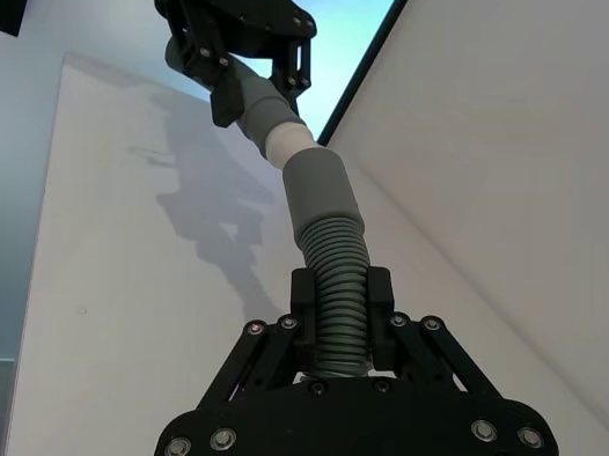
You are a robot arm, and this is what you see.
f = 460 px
Report the depth value at point (359, 385). Answer in cm. Digits only. 12.1
Quick check: how far is point (344, 258) from point (512, 351)? Answer in cm. Digits only. 47.4
Depth to point (31, 183), please. Answer in cm. Digits only. 92.0
How far off is point (151, 455) from whoever took this picture? Answer in cm. Digits only. 21.6
